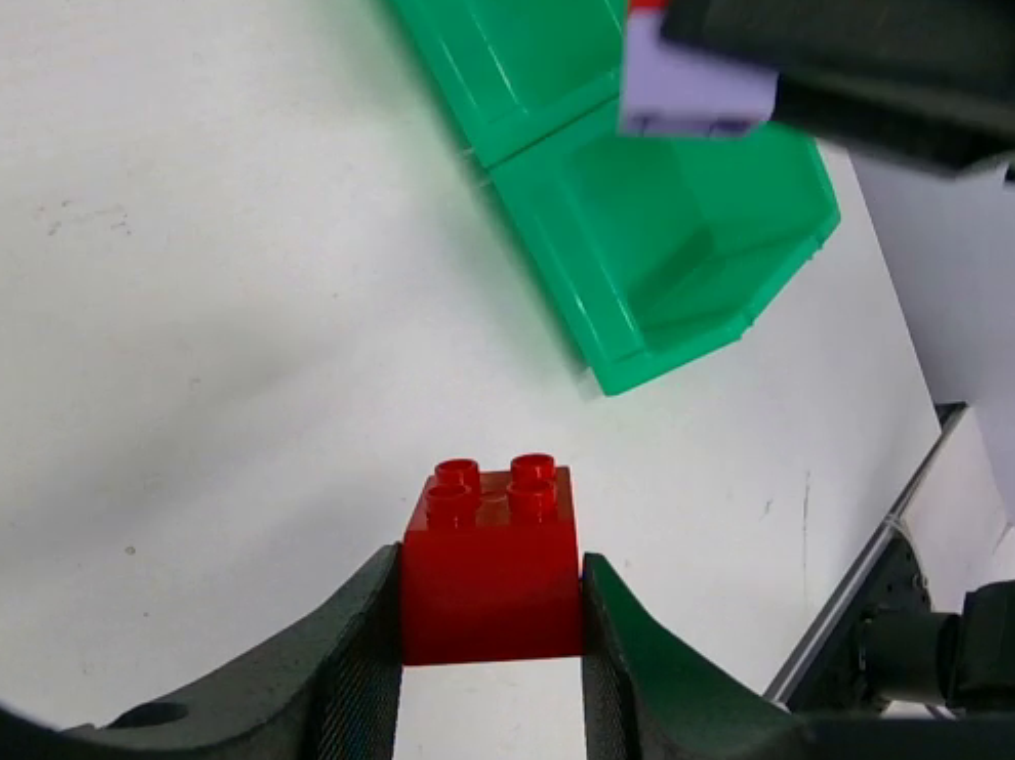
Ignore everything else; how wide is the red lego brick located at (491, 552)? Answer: approximately 1.2 in
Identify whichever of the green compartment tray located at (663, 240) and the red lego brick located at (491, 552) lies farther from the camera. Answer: the green compartment tray
